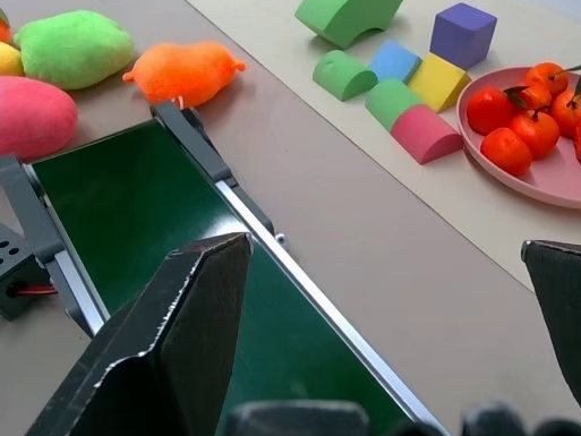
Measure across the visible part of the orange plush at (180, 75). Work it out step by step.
True size ≈ 10.2 cm
Endpoints: (123, 77), (236, 74)
Size in the image = √((236 − 123)² + (77 − 74)²) = 113 px
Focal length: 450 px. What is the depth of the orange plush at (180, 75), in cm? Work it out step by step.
Depth = focal length × true size / size in the image = 450 × 10.2 / 113 = 40.6 cm
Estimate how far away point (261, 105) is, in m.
0.427
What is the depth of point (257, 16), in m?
0.544
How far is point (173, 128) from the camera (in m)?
0.292
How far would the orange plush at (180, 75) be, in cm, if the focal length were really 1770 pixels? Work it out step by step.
Depth = focal length × true size / size in the image = 1770 × 10.2 / 113 = 159.8 cm
